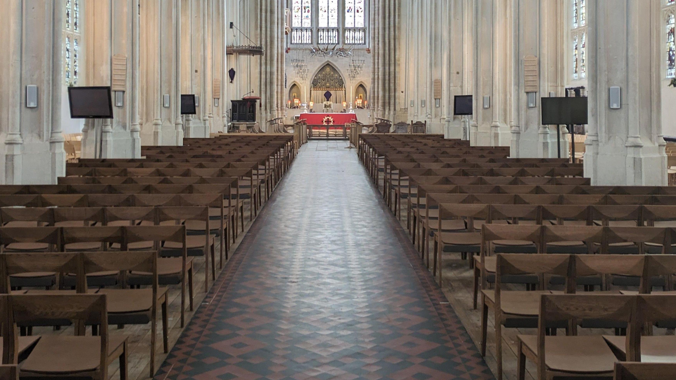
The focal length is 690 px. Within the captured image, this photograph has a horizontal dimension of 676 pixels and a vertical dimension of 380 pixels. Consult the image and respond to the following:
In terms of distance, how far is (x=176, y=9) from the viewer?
22.7 meters

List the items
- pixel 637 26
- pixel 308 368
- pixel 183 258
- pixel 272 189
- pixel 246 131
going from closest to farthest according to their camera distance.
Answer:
pixel 308 368 < pixel 183 258 < pixel 637 26 < pixel 272 189 < pixel 246 131

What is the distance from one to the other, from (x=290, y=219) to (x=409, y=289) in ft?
17.4

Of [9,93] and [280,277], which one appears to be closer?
[280,277]

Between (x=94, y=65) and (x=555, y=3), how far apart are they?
11.5m

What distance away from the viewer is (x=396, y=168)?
13339 mm

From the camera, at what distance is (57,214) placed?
22.2 ft

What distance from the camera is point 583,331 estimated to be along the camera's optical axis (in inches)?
234

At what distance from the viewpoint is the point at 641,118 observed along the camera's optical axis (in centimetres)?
1158

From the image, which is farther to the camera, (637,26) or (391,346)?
(637,26)

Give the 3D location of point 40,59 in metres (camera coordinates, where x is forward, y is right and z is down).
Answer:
(12.24, -5.27, -2.30)

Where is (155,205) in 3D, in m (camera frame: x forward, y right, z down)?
(7.62, -2.01, 0.17)

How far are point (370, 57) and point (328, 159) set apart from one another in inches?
1129

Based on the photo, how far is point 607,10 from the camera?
11.9 meters

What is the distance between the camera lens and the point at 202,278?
792 centimetres

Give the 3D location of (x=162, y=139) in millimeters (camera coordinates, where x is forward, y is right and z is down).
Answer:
(22138, -5606, -1600)

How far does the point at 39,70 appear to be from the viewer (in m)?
12.3

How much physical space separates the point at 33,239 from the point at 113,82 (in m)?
11.9

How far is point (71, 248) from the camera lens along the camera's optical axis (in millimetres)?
7041

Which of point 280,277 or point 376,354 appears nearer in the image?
point 376,354

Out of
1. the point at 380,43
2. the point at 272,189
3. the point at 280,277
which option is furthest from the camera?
the point at 380,43

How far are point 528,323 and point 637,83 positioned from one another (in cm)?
819

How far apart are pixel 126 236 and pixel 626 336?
395 cm
